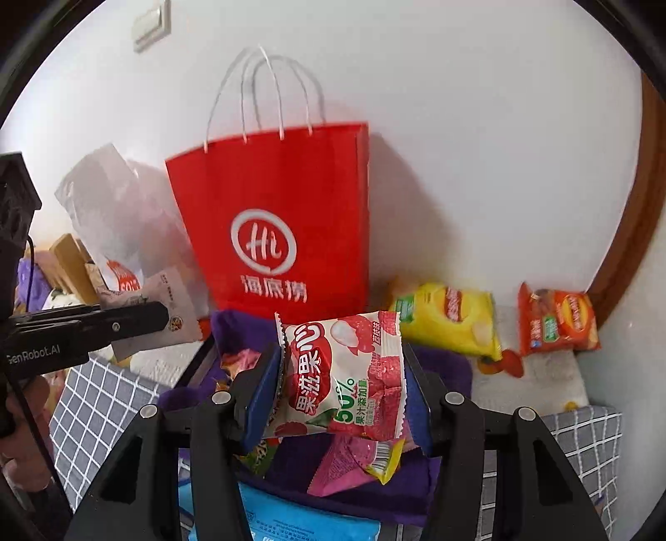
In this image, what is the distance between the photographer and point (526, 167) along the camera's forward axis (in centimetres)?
25.1

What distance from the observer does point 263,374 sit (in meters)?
0.090

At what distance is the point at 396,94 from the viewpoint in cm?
23.7

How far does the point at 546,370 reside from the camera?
284mm

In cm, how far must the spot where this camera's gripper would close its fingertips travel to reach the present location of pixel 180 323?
10.9

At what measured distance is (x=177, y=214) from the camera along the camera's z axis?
345 millimetres

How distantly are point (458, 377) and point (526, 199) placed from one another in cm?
26.4

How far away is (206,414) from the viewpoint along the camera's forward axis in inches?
2.58

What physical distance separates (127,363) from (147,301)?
322mm

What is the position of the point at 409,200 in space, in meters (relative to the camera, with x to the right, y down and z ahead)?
(0.097, -0.113, 0.328)

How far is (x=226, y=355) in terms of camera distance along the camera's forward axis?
27.2 cm

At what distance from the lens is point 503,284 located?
0.375 metres

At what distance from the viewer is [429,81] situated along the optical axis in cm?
21.6

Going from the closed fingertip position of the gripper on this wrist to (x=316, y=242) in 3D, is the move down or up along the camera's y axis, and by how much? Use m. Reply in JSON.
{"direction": "up", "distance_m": 0.079}

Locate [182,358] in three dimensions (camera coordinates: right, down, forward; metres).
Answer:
(-0.243, 0.118, 0.335)

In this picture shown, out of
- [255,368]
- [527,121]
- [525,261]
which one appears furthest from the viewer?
[525,261]

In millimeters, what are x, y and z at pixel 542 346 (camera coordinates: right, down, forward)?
(316, 97, 296)

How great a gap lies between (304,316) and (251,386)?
25.4cm

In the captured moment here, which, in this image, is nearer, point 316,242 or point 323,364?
point 323,364

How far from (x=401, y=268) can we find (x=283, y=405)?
1.093 feet

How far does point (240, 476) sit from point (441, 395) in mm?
221

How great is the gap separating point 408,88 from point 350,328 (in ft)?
0.935

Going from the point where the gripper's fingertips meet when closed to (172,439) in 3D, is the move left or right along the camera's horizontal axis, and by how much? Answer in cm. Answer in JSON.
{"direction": "left", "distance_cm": 5.5}

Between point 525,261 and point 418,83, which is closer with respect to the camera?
point 418,83

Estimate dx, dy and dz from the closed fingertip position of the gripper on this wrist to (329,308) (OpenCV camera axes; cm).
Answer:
(-1.3, -0.6, 18.7)

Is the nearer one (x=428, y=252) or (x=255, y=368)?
(x=255, y=368)

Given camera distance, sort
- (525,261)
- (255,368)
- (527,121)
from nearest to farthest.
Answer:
(255,368), (527,121), (525,261)
